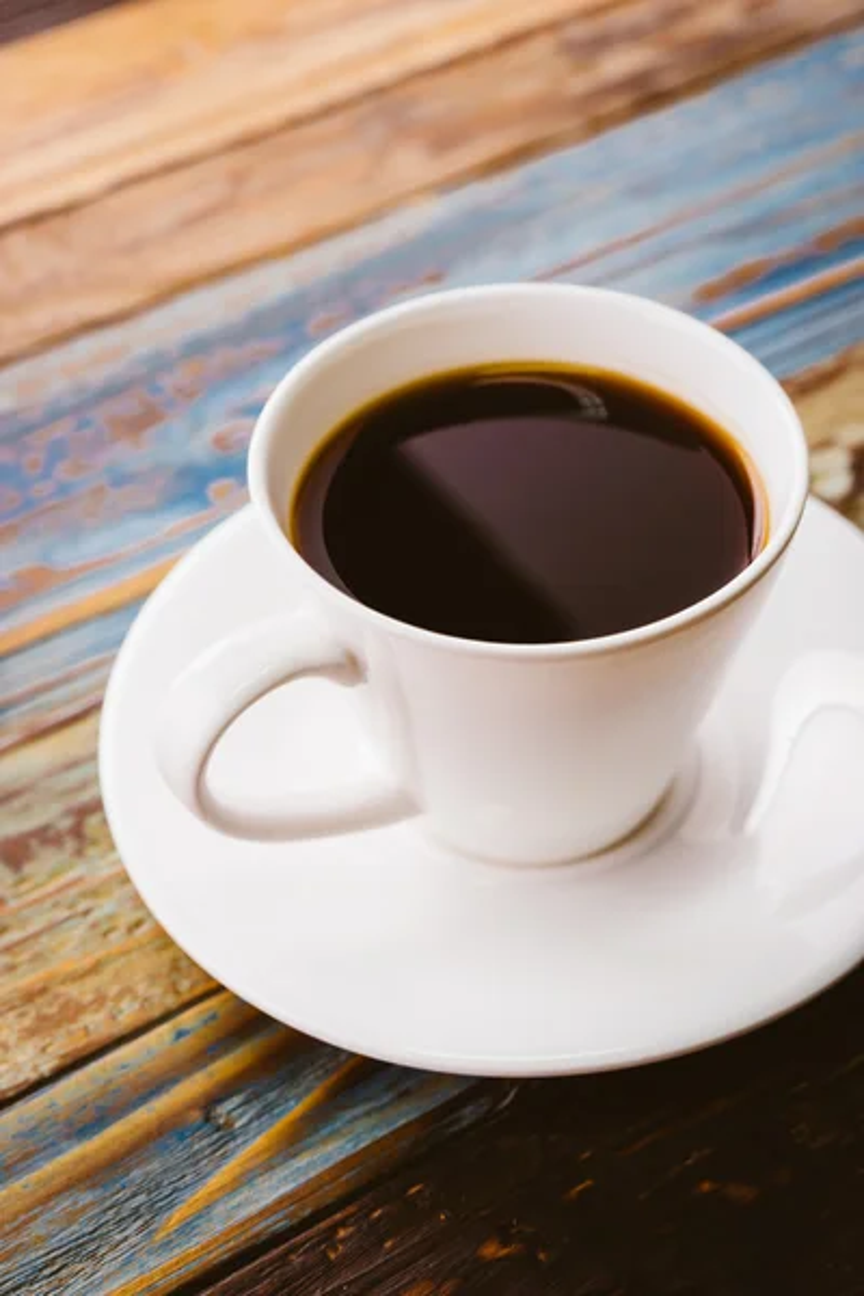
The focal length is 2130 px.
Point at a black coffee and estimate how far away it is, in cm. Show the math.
Pixel: (528, 506)
Endpoints: (294, 506), (761, 510)
Apparent span = √((761 − 294)² + (510 − 506)²) = 467 px
Actual span ≈ 7.6 cm
Distance from the camera = focal length × actual span ÷ apparent span = 2130 × 7.6 ÷ 467 = 34.7 cm
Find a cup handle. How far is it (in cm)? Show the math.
Pixel: (232, 698)
Endpoints: (208, 649), (333, 832)
Apparent span = √((333 − 208)² + (832 − 649)²) = 222 px
Actual span ≈ 3.2 cm
Distance from the camera = focal length × actual span ÷ apparent span = 2130 × 3.2 ÷ 222 = 30.7 cm
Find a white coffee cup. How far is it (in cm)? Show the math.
Pixel: (489, 698)
Endpoints: (333, 828), (683, 316)
Apparent span = √((683 − 333)² + (828 − 316)²) = 620 px
Actual span ≈ 9.3 cm
Distance from the camera = focal length × actual span ÷ apparent span = 2130 × 9.3 ÷ 620 = 31.9 cm
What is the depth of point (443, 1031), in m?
0.31
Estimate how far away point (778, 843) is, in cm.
33.7
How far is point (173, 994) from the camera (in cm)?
34.3
